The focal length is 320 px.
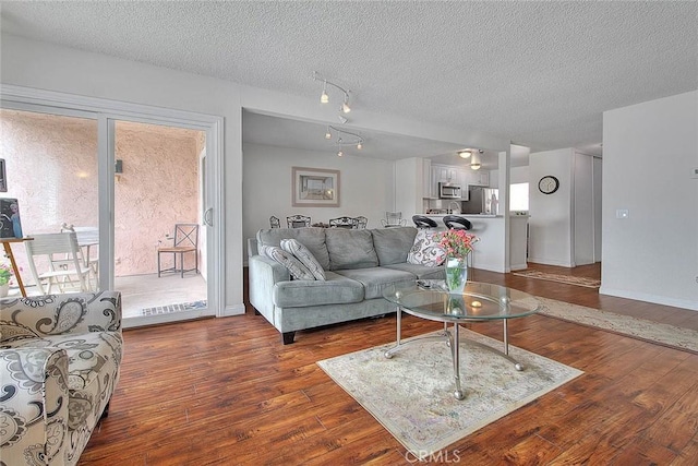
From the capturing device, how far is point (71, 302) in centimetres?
160

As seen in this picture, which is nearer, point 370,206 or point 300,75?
point 300,75

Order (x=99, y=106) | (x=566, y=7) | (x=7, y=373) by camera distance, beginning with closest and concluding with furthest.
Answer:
(x=7, y=373) < (x=566, y=7) < (x=99, y=106)

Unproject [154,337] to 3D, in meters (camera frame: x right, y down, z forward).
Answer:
(-1.69, 0.91, 2.75)

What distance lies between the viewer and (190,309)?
3250mm

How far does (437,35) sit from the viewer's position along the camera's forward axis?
2.47m

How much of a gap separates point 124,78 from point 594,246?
8424 millimetres

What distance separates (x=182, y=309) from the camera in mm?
3225

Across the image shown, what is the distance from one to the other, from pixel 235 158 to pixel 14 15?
178 cm

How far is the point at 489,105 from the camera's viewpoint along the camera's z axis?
406 cm

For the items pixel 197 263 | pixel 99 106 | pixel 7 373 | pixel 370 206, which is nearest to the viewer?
pixel 7 373

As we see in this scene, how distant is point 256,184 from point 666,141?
20.4 ft

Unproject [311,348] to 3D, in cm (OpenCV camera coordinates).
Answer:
(-30, 92, 252)

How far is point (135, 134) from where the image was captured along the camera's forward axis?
300 cm

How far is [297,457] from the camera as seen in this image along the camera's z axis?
1380 millimetres

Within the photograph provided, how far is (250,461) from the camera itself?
1361mm

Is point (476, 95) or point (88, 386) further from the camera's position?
point (476, 95)

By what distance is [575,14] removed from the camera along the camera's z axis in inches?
87.2

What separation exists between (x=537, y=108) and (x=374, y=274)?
10.3 ft

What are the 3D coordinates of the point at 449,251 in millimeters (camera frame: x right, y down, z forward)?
(733, 135, 2305)

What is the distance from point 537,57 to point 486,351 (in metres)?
2.56

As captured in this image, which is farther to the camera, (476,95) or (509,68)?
(476,95)

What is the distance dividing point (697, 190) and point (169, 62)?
18.6ft
